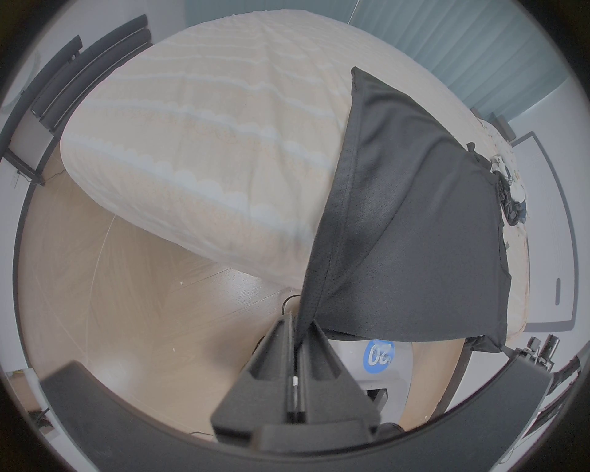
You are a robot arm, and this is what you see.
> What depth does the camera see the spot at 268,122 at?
The spot at 268,122 has a depth from the camera of 14.6 centimetres.
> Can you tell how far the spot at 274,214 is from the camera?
The camera sees the spot at 274,214 at a depth of 13.5 centimetres.
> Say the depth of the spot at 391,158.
In camera coordinates, the spot at 391,158 has a depth of 15.7 centimetres.
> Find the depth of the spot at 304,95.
The camera is separated from the spot at 304,95 by 17.0 centimetres.
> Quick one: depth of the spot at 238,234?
The spot at 238,234 is at a depth of 14.1 centimetres.
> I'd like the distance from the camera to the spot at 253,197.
Looking through the camera, the spot at 253,197 is about 13.2 centimetres away.
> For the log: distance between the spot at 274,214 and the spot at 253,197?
Straight-line distance, the spot at 274,214 to the spot at 253,197: 2.3 centimetres.
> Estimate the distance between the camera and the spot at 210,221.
The spot at 210,221 lies at roughly 13.8 centimetres from the camera.
